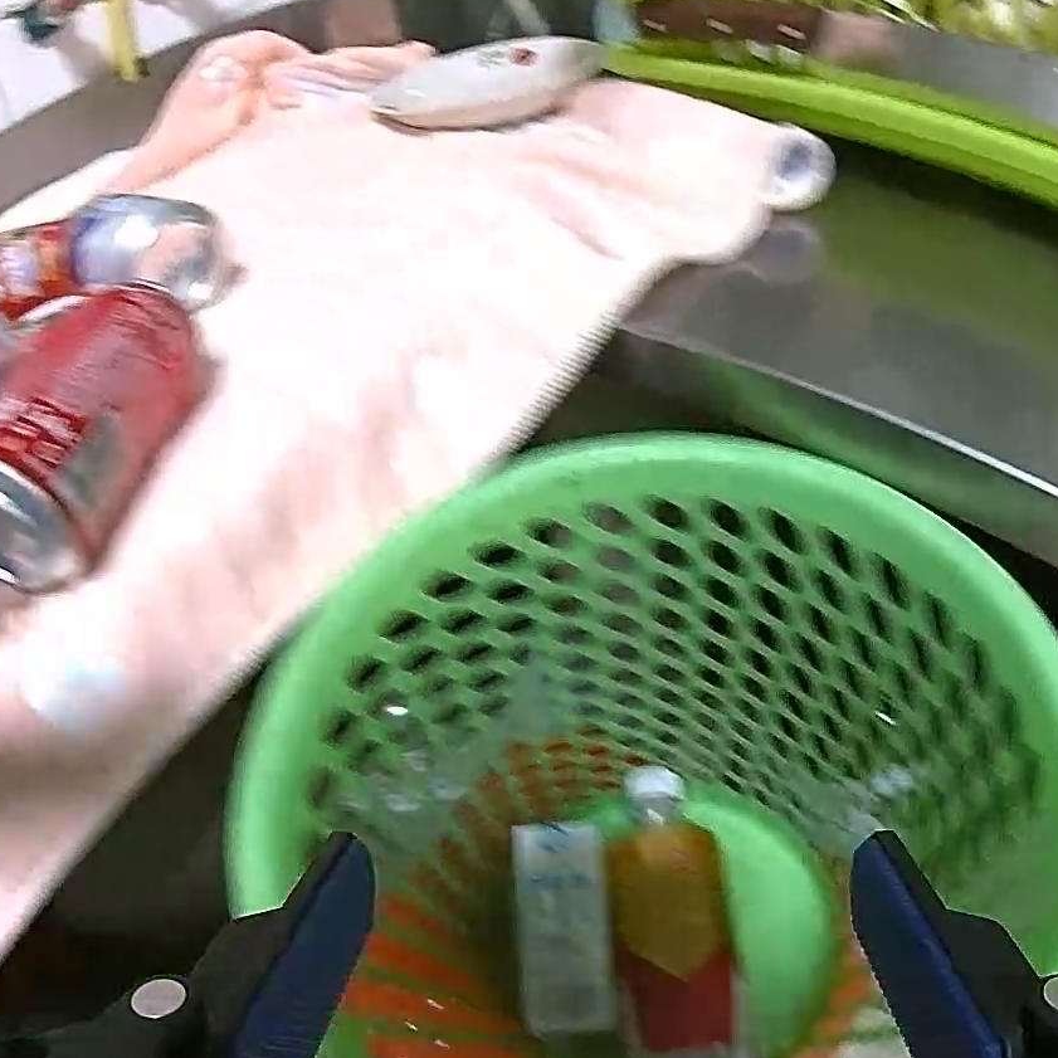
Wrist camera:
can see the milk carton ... yep
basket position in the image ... [635, 454]
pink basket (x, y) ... no pink basket in this image
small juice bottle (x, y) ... [673, 920]
